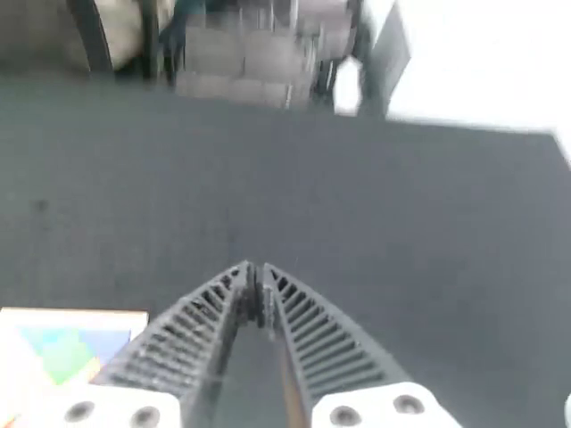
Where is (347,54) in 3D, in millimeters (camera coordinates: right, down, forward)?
(227, -518, 1377)

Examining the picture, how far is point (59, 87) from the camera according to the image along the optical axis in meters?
0.492

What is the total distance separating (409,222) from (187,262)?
0.795 feet

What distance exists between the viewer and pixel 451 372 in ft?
1.221

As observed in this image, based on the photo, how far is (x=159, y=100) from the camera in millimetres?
500

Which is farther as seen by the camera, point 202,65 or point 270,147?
point 202,65

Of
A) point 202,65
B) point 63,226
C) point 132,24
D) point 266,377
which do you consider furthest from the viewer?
point 202,65

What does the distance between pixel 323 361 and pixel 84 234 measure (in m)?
0.372

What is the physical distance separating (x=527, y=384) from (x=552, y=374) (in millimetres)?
30

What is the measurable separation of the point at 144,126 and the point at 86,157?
0.241 feet

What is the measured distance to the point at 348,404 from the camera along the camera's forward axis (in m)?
0.074

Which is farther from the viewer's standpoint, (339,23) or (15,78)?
(339,23)

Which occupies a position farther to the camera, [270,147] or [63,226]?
[270,147]

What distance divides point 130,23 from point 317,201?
0.701 metres

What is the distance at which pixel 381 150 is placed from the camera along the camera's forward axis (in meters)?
0.497

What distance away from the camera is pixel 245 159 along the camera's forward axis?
0.468 meters

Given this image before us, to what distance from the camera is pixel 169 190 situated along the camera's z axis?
1.429 ft

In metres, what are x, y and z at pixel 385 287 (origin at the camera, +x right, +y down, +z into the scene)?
(0.106, 0.080, 0.406)

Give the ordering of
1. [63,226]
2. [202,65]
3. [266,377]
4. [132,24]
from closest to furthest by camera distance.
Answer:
[266,377]
[63,226]
[132,24]
[202,65]

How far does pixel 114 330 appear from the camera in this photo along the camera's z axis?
0.352 metres

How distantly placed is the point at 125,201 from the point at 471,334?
0.370 metres

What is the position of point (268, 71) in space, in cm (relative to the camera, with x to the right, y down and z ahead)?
(-4.4, -49.0, 146.1)

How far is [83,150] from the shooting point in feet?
1.478
